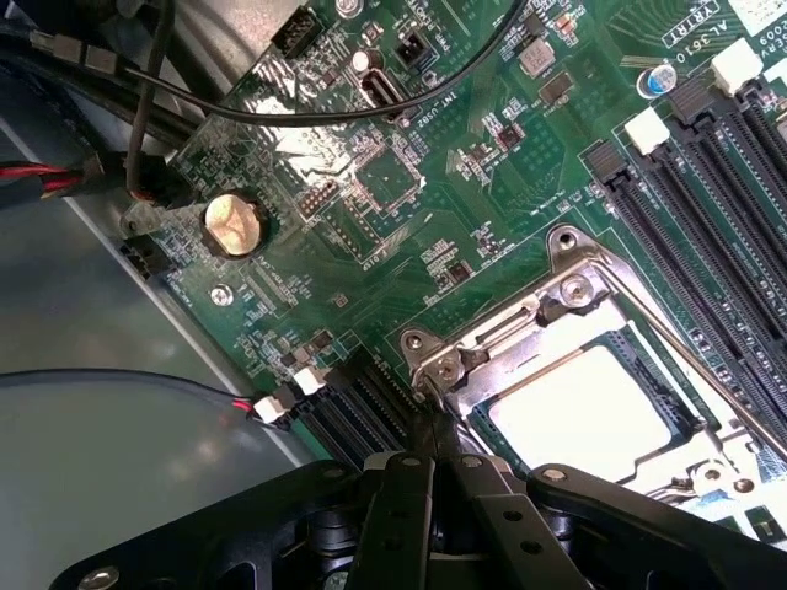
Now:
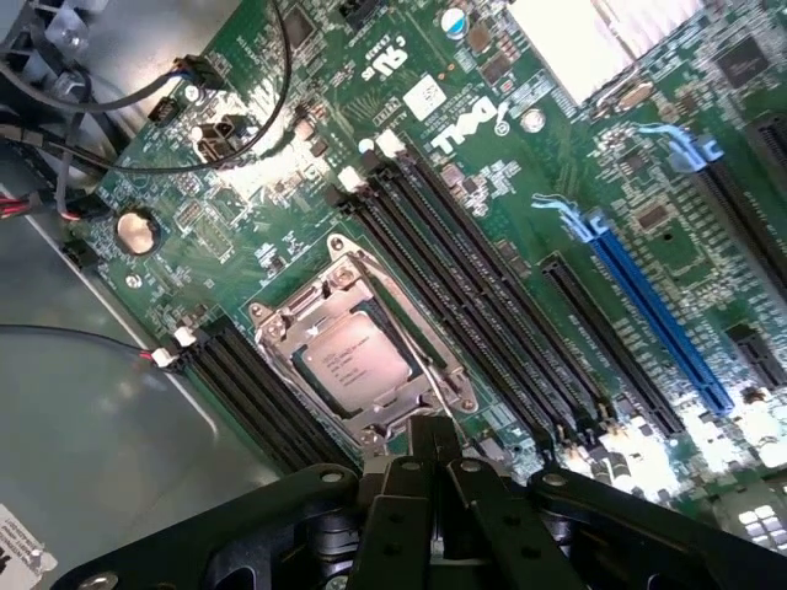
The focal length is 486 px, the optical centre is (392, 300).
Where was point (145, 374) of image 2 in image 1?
[237, 430]
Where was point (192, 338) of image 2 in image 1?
[320, 383]
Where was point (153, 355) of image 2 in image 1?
[255, 406]
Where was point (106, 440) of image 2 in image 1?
hidden
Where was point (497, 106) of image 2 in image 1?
out of view
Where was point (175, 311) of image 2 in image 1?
[281, 340]
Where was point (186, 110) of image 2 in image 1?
[331, 29]
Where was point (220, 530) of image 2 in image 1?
on the gripper
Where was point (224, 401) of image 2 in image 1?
hidden
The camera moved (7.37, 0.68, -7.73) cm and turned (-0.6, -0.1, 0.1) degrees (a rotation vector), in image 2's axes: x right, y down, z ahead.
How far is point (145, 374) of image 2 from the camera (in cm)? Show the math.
Same point in image 1: (237, 430)
Lens distortion: small
Corrected for the turn = (237, 430) rotated by (0.6, 0.1, -0.1) degrees = (239, 425)
Shift in x = 239 − 145 = 94 px
Pixels from centre = 239 − 392 = -153 px
Depth = (focal length × move right − pixels from centre × move ahead) ÷ shift = (486 × 7.37 − (-153) × (-7.73)) ÷ 94 = (3581.82 − 1182.69) ÷ 94 = 2399.13 ÷ 94 = 25.5 cm
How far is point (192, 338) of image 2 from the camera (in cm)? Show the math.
Same point in image 1: (320, 383)
Lens distortion: small
Corrected for the turn = (320, 383) rotated by (0.6, 0.1, -0.1) degrees = (321, 378)
Shift in x = 321 − 192 = 129 px
Pixels from centre = 321 − 392 = -71 px
Depth = (focal length × move right − pixels from centre × move ahead) ÷ shift = (486 × 7.37 − (-71) × (-7.73)) ÷ 129 = (3581.82 − 548.83) ÷ 129 = 3032.99 ÷ 129 = 23.5 cm
